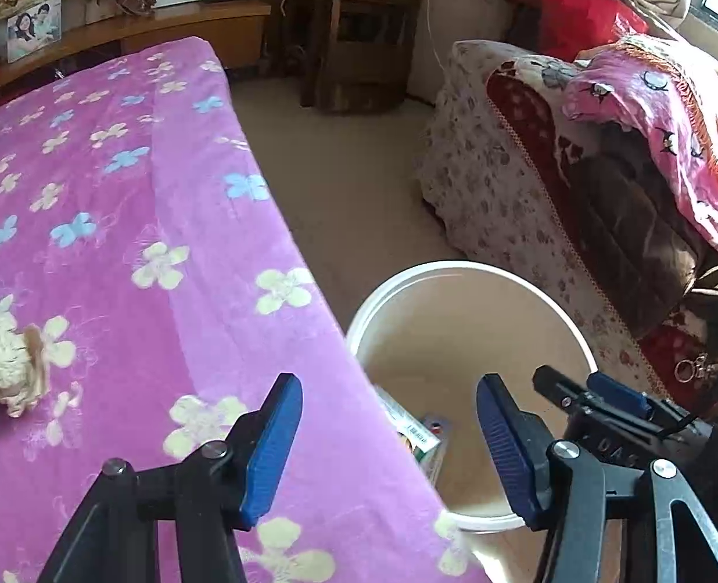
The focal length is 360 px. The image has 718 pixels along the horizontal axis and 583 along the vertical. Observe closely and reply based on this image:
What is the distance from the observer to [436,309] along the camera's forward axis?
1.295 ft

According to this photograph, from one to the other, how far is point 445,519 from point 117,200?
302mm

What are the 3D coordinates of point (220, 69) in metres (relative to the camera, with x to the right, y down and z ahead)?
(-0.205, -0.315, 0.412)

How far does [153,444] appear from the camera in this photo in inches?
5.45

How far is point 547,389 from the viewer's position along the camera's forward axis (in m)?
0.19

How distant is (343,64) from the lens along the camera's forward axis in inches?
42.01

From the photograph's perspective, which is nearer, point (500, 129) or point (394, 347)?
point (394, 347)

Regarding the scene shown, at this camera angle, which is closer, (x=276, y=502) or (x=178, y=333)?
(x=276, y=502)

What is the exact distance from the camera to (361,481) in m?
0.15

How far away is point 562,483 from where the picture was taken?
64 millimetres

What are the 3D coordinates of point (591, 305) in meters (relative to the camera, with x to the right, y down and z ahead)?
(0.387, 0.023, 0.505)

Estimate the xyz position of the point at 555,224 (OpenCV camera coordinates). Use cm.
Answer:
(33.6, -11.6, 53.9)

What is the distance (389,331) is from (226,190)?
222 millimetres

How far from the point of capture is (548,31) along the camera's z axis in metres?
0.62

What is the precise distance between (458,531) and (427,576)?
2.9 cm

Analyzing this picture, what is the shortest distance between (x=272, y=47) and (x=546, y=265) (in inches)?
56.99

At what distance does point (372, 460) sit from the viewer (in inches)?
6.13

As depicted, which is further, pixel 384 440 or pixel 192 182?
pixel 192 182

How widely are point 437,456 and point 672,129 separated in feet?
1.91

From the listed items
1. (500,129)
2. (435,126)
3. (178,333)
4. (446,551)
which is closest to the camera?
(446,551)

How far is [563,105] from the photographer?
437 millimetres

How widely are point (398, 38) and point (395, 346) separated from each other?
1.29 metres

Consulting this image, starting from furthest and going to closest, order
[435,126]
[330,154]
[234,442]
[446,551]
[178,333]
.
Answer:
[330,154], [435,126], [178,333], [446,551], [234,442]
